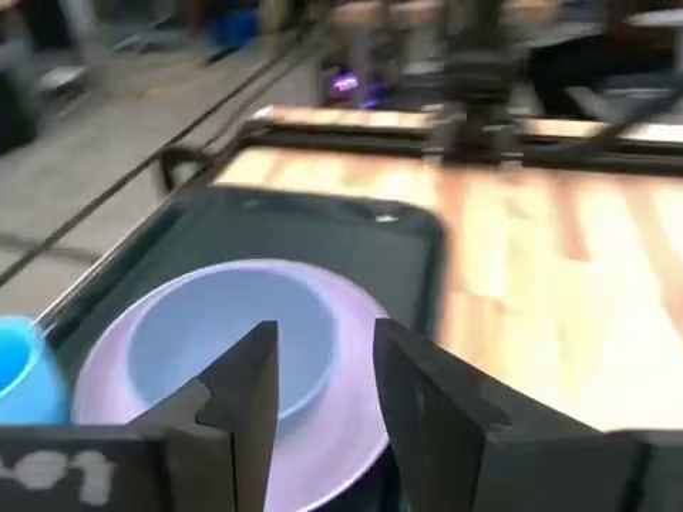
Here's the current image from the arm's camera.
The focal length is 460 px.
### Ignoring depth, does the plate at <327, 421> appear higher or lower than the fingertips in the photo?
lower

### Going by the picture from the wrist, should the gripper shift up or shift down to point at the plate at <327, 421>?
down

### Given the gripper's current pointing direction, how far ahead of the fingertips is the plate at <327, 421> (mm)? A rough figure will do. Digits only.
183

